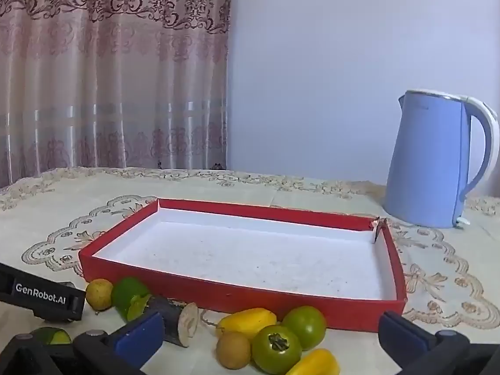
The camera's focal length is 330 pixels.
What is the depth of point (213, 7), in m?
1.19
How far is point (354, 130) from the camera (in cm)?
120.3
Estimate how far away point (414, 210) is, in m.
0.52
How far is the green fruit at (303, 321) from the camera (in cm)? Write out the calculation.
True span ≈ 3.1 cm
Opposite edges: (293, 309), (320, 341)
Apparent span = sqrt((320 - 293)^2 + (341 - 309)^2) = 42 px
Depth = focal length * true span / apparent span = 330 * 3.1 / 42 = 24.4 cm
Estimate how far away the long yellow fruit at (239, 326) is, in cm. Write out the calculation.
True span ≈ 4.6 cm
Opposite edges: (217, 333), (275, 317)
Apparent span = sqrt((275 - 217)^2 + (333 - 317)^2) = 60 px
Depth = focal length * true span / apparent span = 330 * 4.6 / 60 = 25.3 cm
